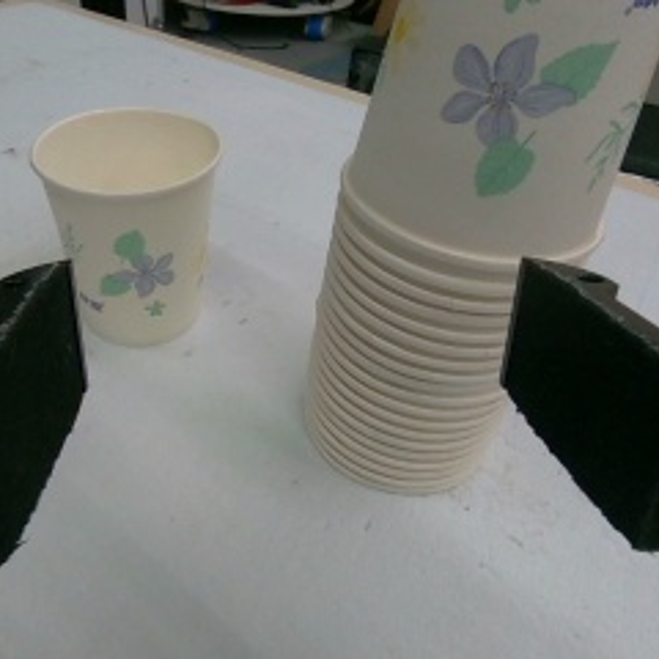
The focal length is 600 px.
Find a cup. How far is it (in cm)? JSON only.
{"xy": [127, 157], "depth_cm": 25.8}
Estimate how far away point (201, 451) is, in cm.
21.9
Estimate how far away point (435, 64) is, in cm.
13.2
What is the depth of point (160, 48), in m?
0.566
